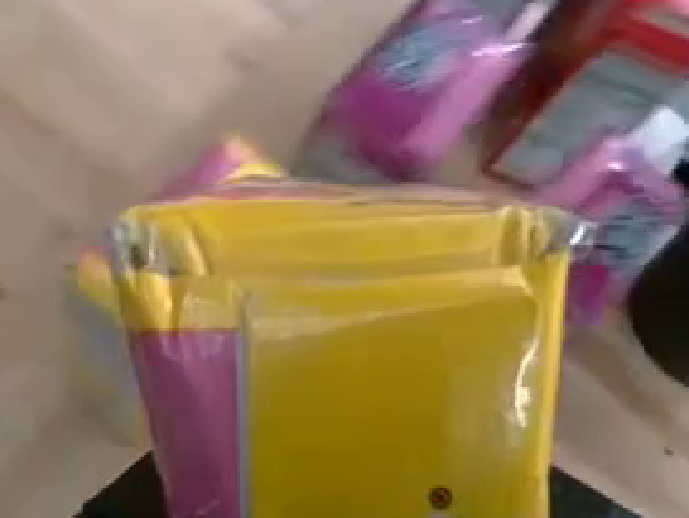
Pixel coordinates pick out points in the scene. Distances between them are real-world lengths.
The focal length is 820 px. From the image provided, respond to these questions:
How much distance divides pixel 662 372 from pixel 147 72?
0.32 meters

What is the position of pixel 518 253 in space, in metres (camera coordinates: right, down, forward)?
(0.013, 0.000, 0.064)

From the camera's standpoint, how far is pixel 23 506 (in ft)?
0.98

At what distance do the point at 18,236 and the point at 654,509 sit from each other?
0.34 m

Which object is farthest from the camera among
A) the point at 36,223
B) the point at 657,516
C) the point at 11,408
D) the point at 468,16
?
the point at 657,516

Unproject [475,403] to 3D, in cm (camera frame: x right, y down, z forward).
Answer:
(0.9, 1.0, 6.0)

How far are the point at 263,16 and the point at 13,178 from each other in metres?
0.17

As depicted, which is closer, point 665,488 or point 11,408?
point 11,408

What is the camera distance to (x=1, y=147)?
1.291ft

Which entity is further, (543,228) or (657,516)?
(657,516)

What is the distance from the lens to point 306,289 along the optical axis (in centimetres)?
6.0

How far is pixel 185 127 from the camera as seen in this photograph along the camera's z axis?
1.400ft

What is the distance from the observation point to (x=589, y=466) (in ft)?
1.39

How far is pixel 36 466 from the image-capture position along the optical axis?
0.30 m

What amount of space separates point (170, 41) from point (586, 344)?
0.908 feet

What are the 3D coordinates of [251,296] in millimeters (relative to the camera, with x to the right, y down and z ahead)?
(-7, 3, 60)

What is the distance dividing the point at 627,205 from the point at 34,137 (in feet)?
0.91

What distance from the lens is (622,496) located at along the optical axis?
0.42 metres

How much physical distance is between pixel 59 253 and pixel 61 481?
0.395 feet

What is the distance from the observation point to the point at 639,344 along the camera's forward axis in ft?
1.51

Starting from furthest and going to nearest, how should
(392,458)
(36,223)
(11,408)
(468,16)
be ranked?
(36,223)
(11,408)
(468,16)
(392,458)

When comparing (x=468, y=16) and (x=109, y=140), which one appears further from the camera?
(x=109, y=140)

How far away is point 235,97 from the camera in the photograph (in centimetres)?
39.2
